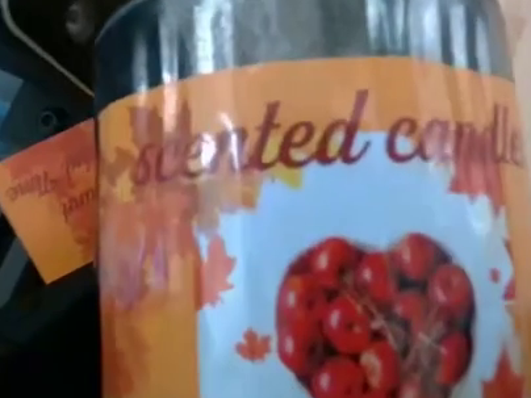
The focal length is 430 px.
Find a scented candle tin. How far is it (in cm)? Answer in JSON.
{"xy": [316, 202], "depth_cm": 5.8}
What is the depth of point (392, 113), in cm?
6.0
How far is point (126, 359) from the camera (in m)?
0.064
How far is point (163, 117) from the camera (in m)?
0.064
